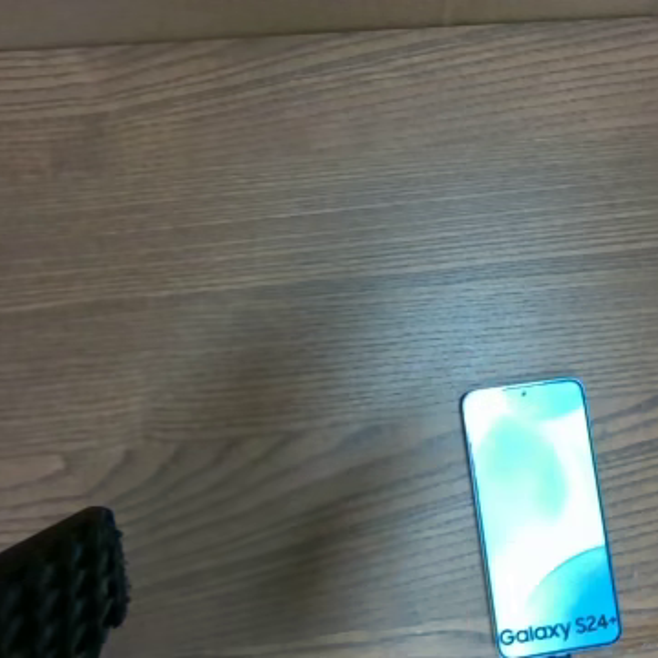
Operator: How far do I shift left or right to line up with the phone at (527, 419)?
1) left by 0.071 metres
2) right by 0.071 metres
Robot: 2
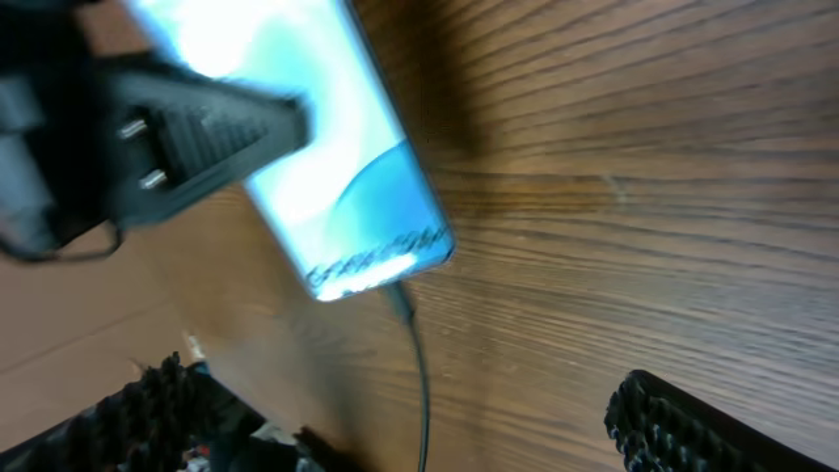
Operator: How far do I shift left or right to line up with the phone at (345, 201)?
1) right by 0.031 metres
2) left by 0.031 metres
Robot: 2
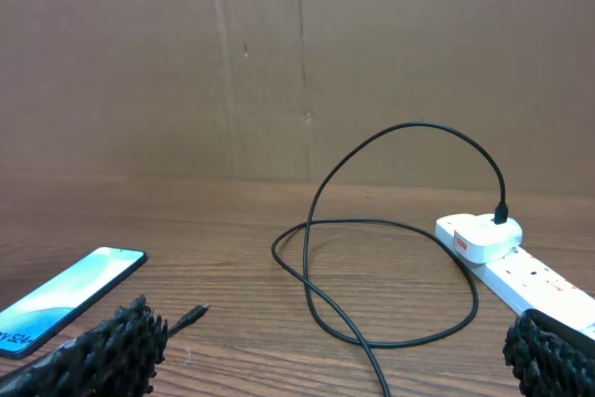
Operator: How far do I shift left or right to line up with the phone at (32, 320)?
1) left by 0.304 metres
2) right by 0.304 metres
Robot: 1
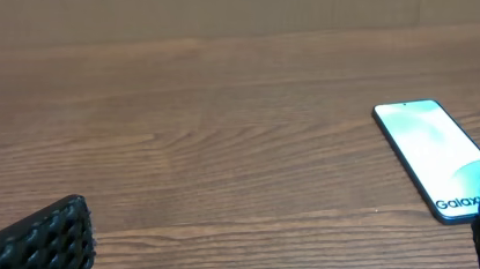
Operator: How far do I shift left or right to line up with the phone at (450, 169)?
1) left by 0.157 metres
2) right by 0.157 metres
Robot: 2
